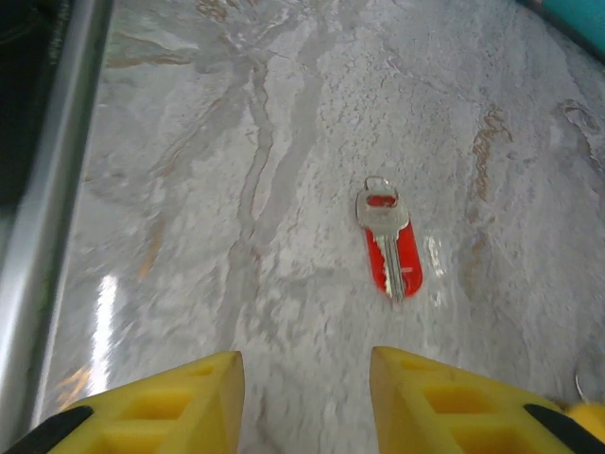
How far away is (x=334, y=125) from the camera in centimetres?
19.3

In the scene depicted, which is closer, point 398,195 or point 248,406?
point 248,406

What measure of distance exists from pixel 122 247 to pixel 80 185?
1.40 inches

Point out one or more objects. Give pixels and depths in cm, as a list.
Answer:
- worktop [236,142]: 17.9 cm

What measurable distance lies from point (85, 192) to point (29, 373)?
7.2 centimetres

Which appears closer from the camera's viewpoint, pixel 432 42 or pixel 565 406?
pixel 565 406

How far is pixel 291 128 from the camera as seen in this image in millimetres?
188

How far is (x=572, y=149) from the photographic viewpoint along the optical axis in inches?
8.37

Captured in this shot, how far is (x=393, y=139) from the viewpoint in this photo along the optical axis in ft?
0.640

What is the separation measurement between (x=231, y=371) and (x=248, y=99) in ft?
0.486

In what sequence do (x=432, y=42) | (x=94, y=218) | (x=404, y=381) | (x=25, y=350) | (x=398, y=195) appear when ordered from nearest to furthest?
(x=404, y=381)
(x=25, y=350)
(x=94, y=218)
(x=398, y=195)
(x=432, y=42)

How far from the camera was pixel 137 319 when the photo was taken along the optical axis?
137 mm

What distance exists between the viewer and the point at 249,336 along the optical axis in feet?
0.462

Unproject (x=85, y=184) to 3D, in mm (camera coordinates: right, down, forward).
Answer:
(-94, -18, 158)

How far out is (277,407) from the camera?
0.432 feet

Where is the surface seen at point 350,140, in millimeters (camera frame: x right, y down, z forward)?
(24, -45, 190)

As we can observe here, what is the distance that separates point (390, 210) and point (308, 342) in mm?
71

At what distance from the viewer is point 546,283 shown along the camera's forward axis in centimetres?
17.1
